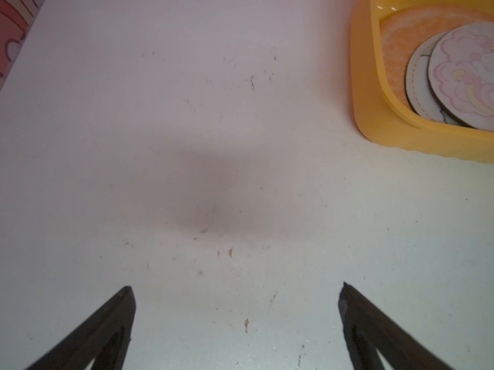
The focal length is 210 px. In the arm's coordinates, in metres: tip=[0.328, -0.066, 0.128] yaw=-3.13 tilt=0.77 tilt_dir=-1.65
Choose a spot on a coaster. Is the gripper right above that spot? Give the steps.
Coaster: at (463, 71)
Going straight down, the gripper lands at: (223, 273)
Error right in the image ≈ 0.291 m
Error up in the image ≈ 0.218 m
Image right, in the arm's axes = (cos(yaw), sin(yaw)) = (cos(-3.13), sin(-3.13)) = (-1.000, -0.012)
Image up, in the arm's axes = (-sin(yaw), cos(yaw)) = (0.012, -1.000)
Move = error right * image right + error up * image up = 0.291 * (-1.000, -0.012) + 0.218 * (0.012, -1.000) = (-0.288, -0.221) m
Goal = tip + move = (0.328, -0.066) + (-0.288, -0.221) = (0.040, -0.287) m
Distance to move = sqrt((-0.288)^2 + (-0.221)^2) = 0.363 m
Lined up (within 0.02 m)? 0.363 >= 0.02, so no
